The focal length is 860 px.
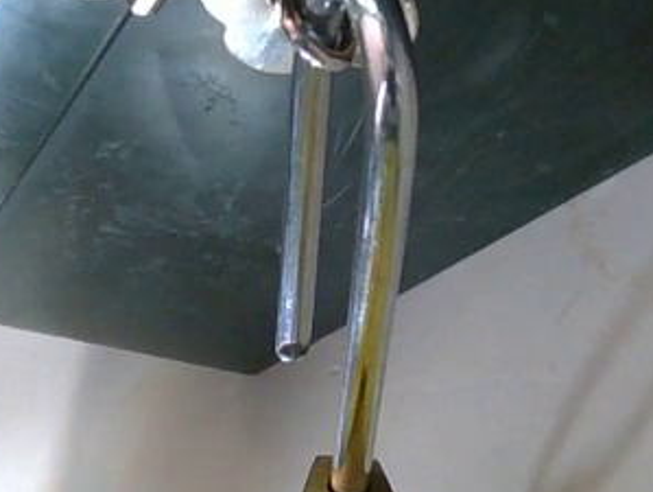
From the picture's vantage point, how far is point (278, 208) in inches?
5.19

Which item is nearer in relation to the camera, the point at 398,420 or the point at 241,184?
the point at 241,184

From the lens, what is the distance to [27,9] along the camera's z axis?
0.313 ft

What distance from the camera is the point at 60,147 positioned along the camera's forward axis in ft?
0.386

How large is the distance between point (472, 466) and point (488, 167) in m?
0.046

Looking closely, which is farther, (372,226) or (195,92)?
(195,92)

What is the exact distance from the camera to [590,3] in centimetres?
9.2

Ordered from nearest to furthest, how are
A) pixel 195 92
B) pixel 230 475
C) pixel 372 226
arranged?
1. pixel 372 226
2. pixel 195 92
3. pixel 230 475

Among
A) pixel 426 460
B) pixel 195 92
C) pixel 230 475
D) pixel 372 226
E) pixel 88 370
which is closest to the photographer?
pixel 372 226

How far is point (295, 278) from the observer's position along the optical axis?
10.1 centimetres

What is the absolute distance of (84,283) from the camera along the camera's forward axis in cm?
15.2

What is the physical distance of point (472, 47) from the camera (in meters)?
0.098

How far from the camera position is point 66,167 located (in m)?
0.122

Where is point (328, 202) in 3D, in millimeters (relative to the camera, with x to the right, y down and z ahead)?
(0, -6, 126)

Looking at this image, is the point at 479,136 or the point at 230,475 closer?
the point at 479,136

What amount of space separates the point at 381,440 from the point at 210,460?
6.8 cm

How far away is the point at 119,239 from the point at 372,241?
2.71 inches

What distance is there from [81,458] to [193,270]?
16.3 centimetres

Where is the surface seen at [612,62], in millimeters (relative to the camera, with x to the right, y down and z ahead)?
(34, -22, 101)

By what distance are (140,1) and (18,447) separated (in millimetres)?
309

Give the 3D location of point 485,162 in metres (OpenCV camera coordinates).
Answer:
(0.022, -0.011, 0.119)

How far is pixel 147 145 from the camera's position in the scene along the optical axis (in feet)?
0.384

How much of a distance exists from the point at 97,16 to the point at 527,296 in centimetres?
7.3
